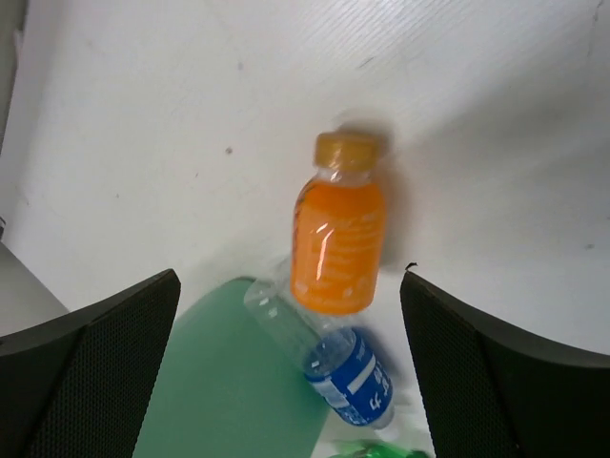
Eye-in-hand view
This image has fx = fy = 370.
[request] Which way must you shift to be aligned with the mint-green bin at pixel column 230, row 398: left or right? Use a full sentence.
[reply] To bring the tool in line with the mint-green bin at pixel column 230, row 398, nudge it left.
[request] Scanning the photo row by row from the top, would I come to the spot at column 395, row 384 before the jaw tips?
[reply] No.
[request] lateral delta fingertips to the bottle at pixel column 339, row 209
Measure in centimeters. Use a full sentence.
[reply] To line the gripper up with the bottle at pixel column 339, row 209, it needs to move 3 cm right.
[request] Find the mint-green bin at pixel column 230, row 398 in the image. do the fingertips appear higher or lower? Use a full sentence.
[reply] The fingertips are higher in the image.
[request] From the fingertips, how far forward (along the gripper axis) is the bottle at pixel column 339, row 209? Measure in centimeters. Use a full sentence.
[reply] In the pointing direction, the distance still to close between the jaws and the bottle at pixel column 339, row 209 is 7 cm.
